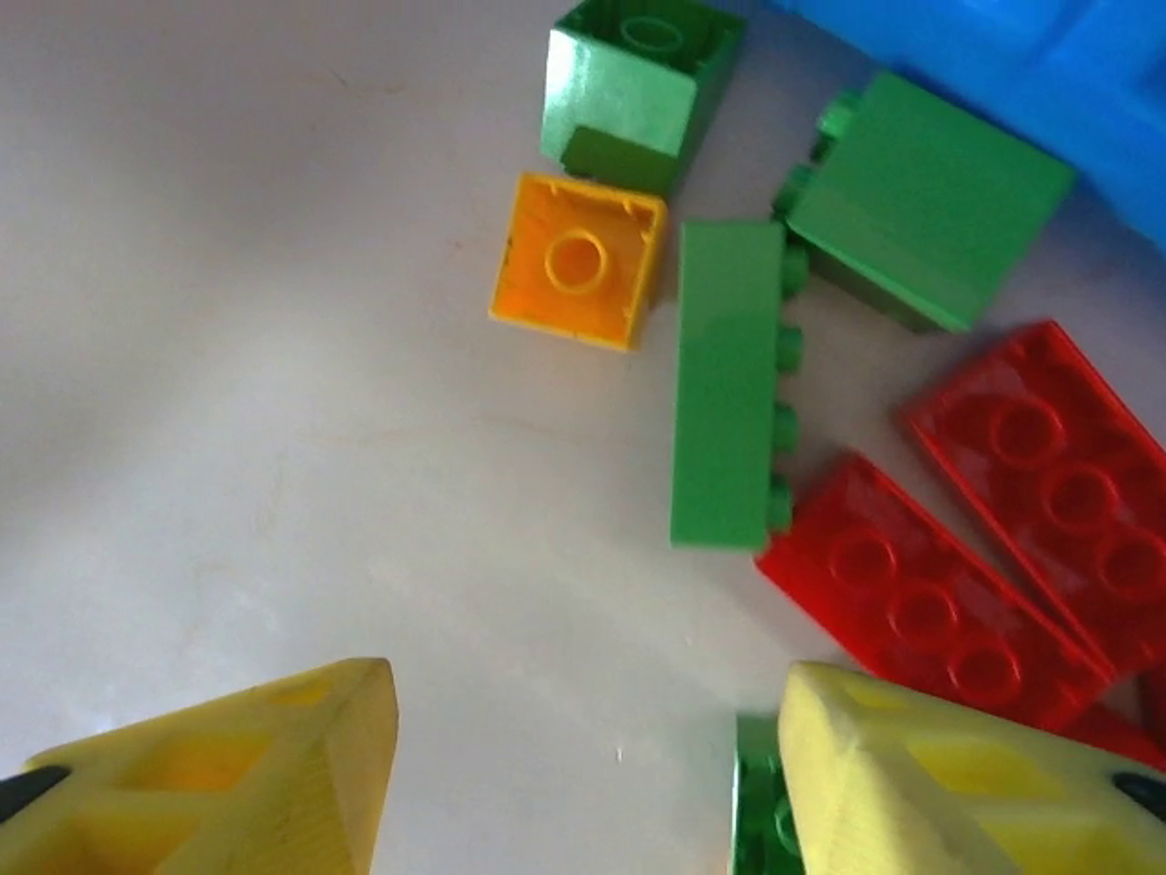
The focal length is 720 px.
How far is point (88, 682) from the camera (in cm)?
21.6
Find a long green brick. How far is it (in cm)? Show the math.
Location: (726, 383)
Opposite edges: (730, 547), (741, 221)
Size in the image = √((741 - 730)² + (547 - 221)²) = 326 px
True size ≈ 6.3 cm
Distance = focal length · true size / size in the image = 720 · 6.3 / 326 = 13.9 cm
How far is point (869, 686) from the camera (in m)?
0.08
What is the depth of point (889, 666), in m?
0.15
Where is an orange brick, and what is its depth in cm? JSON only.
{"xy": [578, 261], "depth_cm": 15.4}
